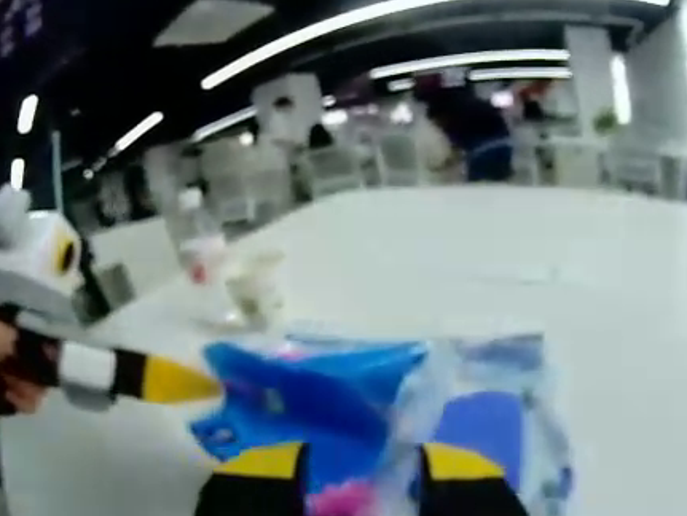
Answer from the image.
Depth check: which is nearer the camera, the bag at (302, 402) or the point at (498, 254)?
bag at (302, 402)
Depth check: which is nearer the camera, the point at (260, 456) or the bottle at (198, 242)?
point at (260, 456)
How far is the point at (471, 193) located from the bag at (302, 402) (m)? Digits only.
0.81
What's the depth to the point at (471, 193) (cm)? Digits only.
85
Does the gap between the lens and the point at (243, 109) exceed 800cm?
No.
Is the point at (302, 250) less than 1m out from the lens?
Yes.
